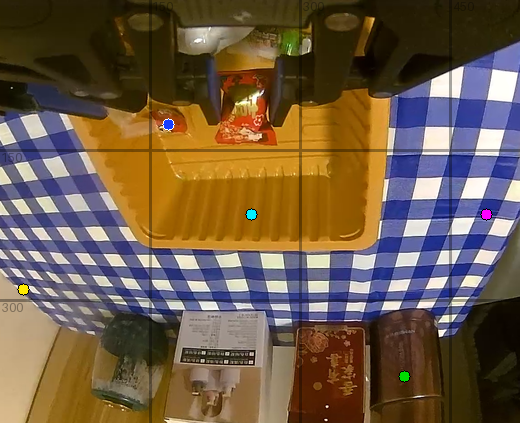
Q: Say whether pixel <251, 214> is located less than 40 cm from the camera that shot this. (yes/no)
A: yes
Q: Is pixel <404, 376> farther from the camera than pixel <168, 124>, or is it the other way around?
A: pixel <404, 376>
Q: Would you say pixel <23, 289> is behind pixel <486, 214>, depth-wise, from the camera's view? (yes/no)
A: yes
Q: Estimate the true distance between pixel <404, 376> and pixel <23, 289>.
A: approx. 71.2 cm
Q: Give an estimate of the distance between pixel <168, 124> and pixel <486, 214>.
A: approx. 33.1 cm
